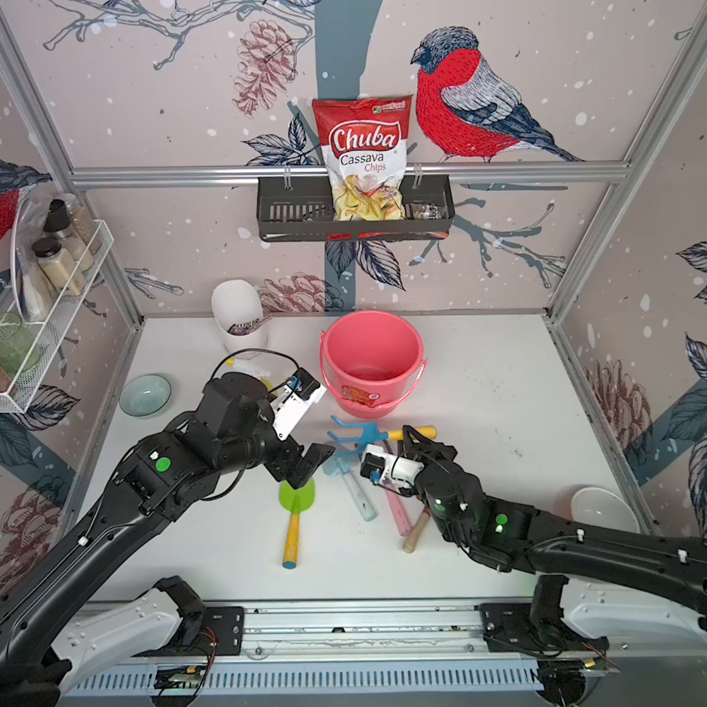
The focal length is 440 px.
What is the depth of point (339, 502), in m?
0.898
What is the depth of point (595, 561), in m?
0.503
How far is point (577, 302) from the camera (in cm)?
119.8
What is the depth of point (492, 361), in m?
1.143
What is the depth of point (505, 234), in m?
1.130
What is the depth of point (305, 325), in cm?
124.7
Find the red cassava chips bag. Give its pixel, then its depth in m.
(365, 157), 0.835 m
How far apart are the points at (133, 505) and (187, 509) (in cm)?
6.6
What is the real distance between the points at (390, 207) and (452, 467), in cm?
53.8
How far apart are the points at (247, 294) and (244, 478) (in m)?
0.568
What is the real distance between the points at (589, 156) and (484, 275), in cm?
36.4
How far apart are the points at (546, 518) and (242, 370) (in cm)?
58.9
